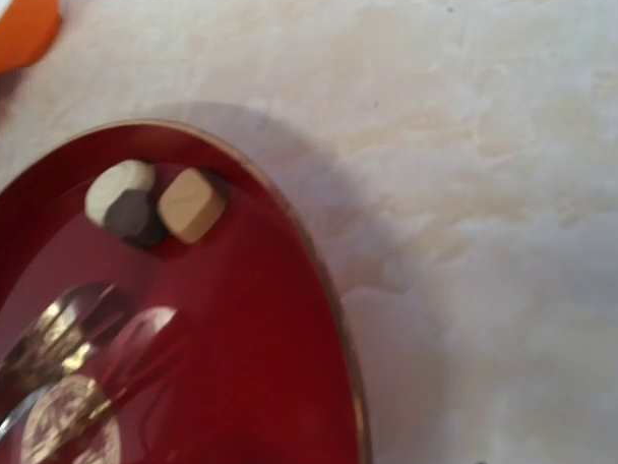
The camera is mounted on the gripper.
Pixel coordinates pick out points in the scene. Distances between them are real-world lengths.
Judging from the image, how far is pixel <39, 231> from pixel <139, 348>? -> 119 mm
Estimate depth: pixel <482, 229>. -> 161 mm
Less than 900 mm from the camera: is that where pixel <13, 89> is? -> yes
